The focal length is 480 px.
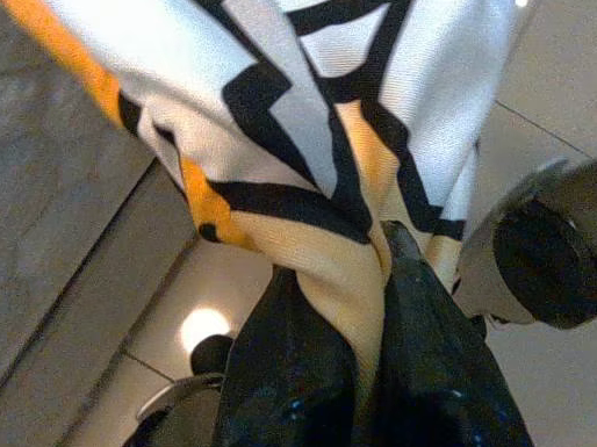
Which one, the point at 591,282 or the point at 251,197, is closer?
the point at 251,197

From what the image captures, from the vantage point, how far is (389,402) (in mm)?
63

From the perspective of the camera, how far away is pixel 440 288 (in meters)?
0.07

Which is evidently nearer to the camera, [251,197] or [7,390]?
[251,197]

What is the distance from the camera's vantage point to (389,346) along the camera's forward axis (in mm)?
64

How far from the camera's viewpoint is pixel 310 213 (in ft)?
0.21

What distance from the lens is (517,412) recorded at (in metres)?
0.06

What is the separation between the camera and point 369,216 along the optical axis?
0.219ft

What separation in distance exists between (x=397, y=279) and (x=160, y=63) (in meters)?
0.05

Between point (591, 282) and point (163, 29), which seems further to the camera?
point (591, 282)

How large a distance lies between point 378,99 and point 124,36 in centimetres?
4.5

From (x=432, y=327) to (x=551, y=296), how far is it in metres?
0.29

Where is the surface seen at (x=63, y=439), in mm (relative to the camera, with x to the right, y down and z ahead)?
(-255, 234, 527)

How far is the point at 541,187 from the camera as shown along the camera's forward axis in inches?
12.24

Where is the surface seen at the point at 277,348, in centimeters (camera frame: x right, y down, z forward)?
(-0.3, 1.6, 6.2)

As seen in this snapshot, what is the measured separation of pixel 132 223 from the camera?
42.9 cm

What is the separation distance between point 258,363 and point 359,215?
0.02 meters

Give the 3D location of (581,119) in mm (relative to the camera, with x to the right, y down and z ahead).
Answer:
(427, -158, 694)

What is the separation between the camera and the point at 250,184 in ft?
0.22

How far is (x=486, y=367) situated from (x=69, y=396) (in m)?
0.56

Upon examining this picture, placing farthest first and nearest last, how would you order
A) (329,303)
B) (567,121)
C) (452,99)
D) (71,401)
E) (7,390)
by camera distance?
(567,121), (71,401), (7,390), (452,99), (329,303)

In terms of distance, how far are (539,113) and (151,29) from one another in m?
0.74

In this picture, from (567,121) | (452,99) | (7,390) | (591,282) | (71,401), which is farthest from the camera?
(567,121)
